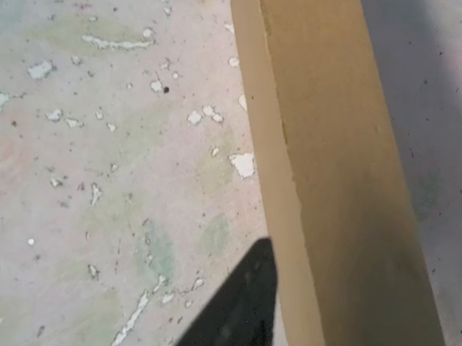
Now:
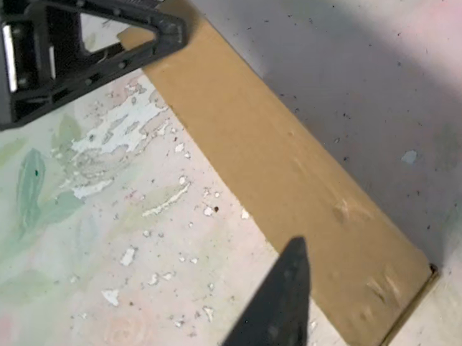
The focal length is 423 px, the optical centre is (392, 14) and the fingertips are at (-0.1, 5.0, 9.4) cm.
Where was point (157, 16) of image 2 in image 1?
out of view
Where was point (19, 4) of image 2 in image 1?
out of view
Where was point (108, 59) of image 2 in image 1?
out of view
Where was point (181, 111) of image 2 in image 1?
[269, 5]
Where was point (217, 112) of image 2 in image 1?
[310, 39]
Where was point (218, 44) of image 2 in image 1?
out of view
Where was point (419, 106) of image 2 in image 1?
[422, 136]
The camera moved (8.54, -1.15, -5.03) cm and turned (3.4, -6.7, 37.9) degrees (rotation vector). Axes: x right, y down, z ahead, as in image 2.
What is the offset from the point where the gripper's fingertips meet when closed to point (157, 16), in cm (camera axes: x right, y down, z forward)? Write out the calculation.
Same point in image 1: out of view, so can't triangulate
Depth ≈ 21.8 cm
Right of the camera = (x − centre x) × depth / focal length = (157 − 392) × 21.8 / 423 = -12.1 cm
Down from the camera = (y − centre y) × depth / focal length = (16 − 14) × 21.8 / 423 = 0.1 cm
Offset = (right, down, depth) − fingertips = (-12.1, 0.1, 21.8) − (-0.1, 5.0, 9.4) = (-12.0, -4.9, 12.4) cm
Between the fingers? no
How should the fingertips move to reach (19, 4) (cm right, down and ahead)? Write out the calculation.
Same point in image 1: out of view, so can't triangulate
Depth ≈ 18.7 cm
Right of the camera = (x − centre x) × depth / focal length = (19 − 392) × 18.7 / 423 = -16.5 cm
Down from the camera = (y − centre y) × depth / focal length = (4 − 14) × 18.7 / 423 = -0.4 cm
Offset = (right, down, depth) − fingertips = (-16.5, -0.4, 18.7) − (-0.1, 5.0, 9.4) = (-16.4, -5.4, 9.3) cm
Between the fingers? no
